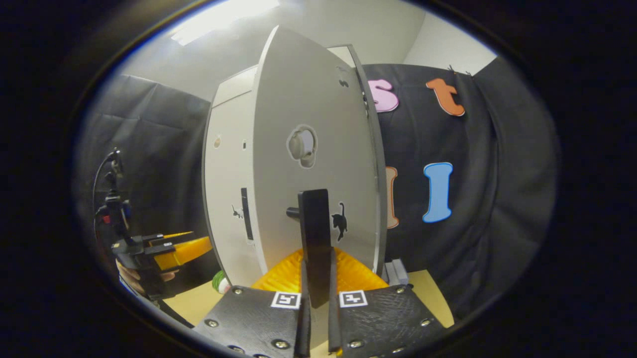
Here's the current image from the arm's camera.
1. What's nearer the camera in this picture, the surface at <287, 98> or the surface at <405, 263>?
the surface at <287, 98>
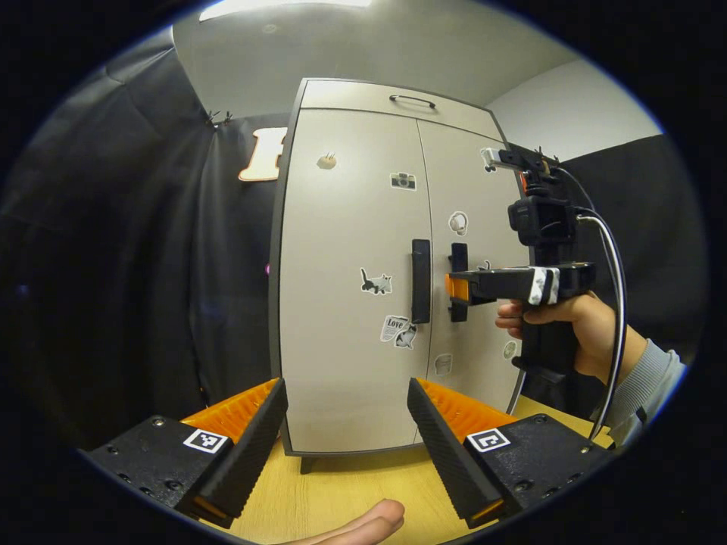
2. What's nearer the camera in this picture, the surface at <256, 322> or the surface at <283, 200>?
the surface at <283, 200>
